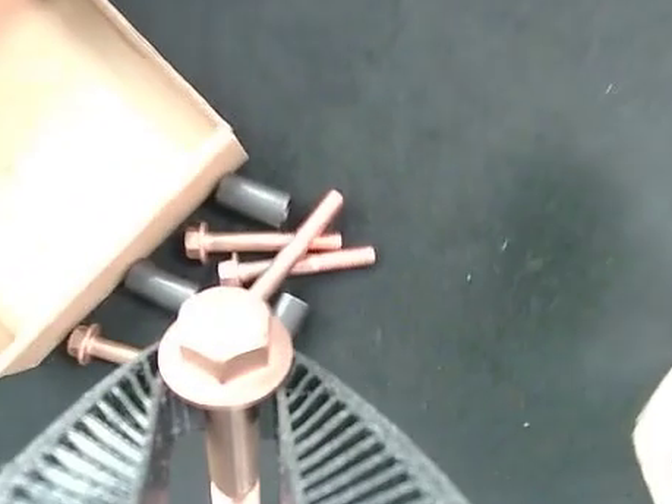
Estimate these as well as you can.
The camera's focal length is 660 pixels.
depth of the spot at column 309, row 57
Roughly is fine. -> 34 cm.
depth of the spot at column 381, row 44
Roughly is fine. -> 34 cm.
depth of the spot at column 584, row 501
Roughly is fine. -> 31 cm.
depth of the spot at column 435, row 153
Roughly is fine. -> 33 cm.
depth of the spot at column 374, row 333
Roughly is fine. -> 32 cm.
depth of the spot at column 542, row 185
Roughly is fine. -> 33 cm.
